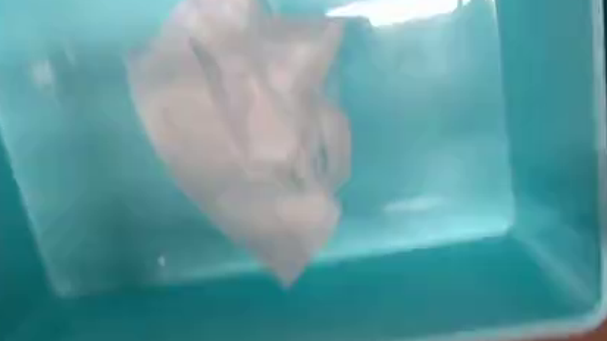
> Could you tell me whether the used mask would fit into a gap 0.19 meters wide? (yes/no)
yes
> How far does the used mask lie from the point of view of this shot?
0.322 meters
